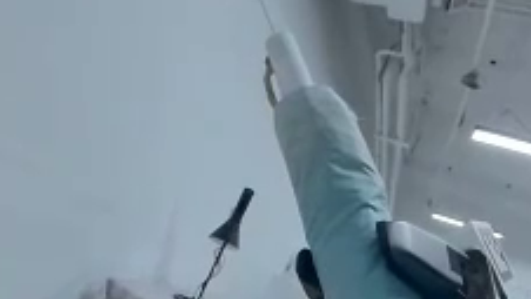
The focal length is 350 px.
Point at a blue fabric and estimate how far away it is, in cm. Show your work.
Location: (339, 187)
Endpoints: (308, 242), (388, 214)
Span in pixels = √((388 − 308)² + (242 − 214)²) = 85 px
True span ≈ 5.6 cm
Depth = focal length × true span ÷ span in pixels = 350 × 5.6 ÷ 85 = 23.1 cm
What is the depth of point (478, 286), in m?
0.21
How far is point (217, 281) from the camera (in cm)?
197.9
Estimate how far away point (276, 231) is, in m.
2.63
